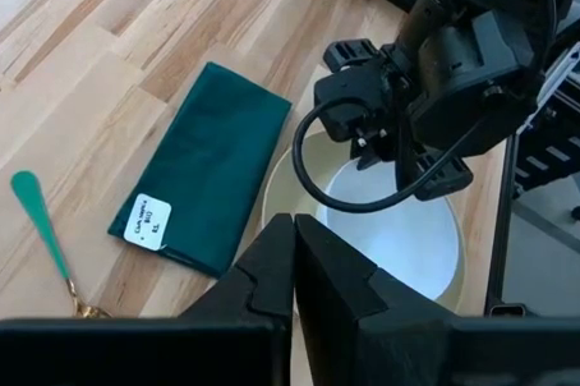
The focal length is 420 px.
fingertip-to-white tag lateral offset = 0.120 m to the left.
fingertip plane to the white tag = 0.252 m.
